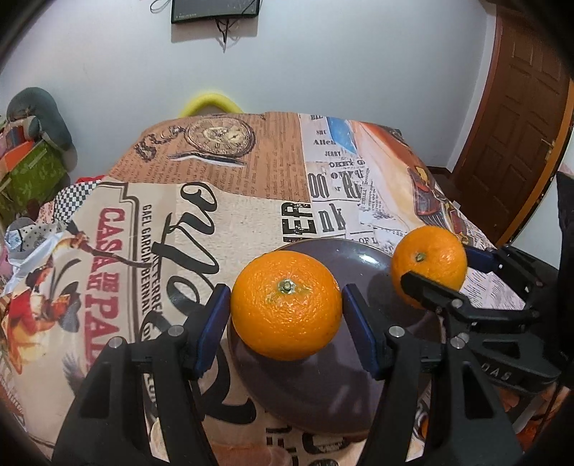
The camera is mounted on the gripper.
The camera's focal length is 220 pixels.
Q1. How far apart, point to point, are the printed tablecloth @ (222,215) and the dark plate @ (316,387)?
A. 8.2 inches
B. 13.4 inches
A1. A

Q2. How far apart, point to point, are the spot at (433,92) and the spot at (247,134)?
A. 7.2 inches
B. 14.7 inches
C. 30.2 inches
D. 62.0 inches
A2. D

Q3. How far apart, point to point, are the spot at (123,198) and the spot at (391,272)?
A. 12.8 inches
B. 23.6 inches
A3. A

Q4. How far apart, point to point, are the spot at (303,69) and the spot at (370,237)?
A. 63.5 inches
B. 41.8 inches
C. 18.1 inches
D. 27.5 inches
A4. B

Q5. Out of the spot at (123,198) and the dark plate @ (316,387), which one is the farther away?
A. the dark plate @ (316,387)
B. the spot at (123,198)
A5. B

